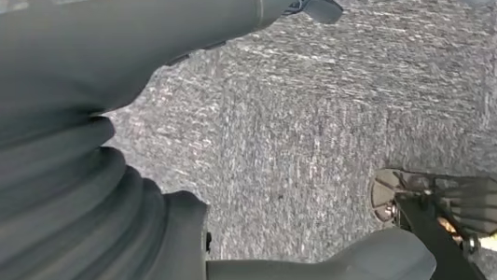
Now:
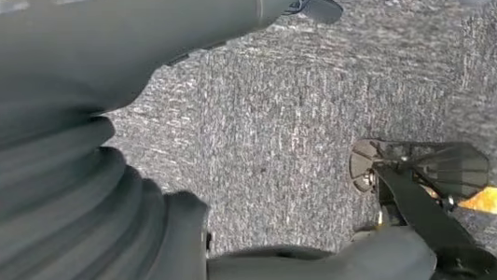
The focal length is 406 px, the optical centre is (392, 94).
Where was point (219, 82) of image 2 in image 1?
[241, 108]
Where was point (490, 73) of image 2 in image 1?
out of view
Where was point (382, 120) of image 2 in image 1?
[401, 154]
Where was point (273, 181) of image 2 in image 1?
[290, 208]
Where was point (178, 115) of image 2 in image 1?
[200, 137]
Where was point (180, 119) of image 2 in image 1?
[202, 142]
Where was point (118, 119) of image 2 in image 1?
[143, 139]
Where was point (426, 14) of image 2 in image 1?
[448, 50]
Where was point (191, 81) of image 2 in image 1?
[214, 105]
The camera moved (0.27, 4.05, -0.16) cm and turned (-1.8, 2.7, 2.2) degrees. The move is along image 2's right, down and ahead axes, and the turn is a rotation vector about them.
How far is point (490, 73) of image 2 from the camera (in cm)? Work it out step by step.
Match in image 1: out of view, so can't triangulate
Depth by eye ≈ 74.0 cm
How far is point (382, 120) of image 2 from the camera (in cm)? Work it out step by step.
Match in image 1: (401, 154)
Lens distortion: small
Corrected for the turn = (401, 154) rotated by (1.8, -2.7, -2.2) degrees = (384, 141)
Disparity in y = 141 - 120 = 21 px
Pixels from centre = 141 - 94 = 47 px
Depth = (focal length × move down - pixels from centre × move ahead) / disparity = (406 × 4.05 - 47 × (-0.16)) / 21 = (1644.3 - (-7.52)) / 21 = 1651.82 / 21 = 78.7 cm
